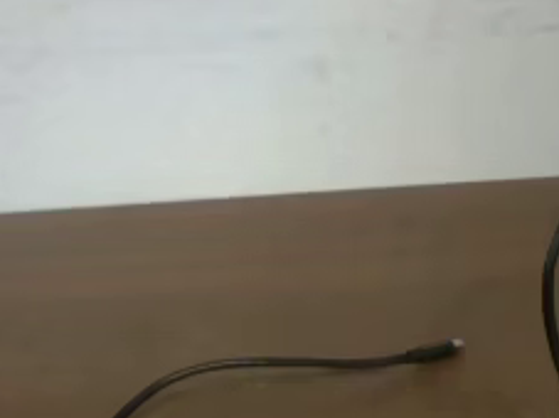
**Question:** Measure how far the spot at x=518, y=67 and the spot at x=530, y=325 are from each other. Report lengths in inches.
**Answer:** About 9.0 in.

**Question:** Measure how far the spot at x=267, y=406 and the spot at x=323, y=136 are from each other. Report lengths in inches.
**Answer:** About 10.9 in.

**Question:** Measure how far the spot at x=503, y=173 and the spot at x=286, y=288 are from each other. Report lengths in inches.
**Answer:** About 8.5 in.

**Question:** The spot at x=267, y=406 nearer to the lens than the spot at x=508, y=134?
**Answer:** Yes.

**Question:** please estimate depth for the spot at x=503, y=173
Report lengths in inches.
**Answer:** About 24.3 in.

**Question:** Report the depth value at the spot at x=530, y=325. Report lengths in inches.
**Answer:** About 17.1 in.

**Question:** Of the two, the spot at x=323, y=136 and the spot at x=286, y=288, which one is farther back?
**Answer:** The spot at x=323, y=136.

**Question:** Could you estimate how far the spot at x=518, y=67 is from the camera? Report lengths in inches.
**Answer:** About 22.9 in.

